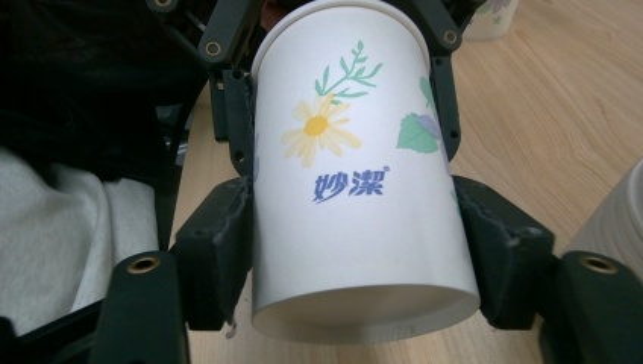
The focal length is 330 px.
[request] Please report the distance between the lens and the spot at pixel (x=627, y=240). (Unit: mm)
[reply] 109 mm
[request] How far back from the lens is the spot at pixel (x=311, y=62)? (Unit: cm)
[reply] 8.8 cm
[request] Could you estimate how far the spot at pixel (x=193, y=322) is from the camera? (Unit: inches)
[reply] 2.7 in
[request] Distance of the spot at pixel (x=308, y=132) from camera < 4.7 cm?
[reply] no
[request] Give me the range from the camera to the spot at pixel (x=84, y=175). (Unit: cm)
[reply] 31.9 cm
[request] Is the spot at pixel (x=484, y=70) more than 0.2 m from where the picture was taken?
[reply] yes
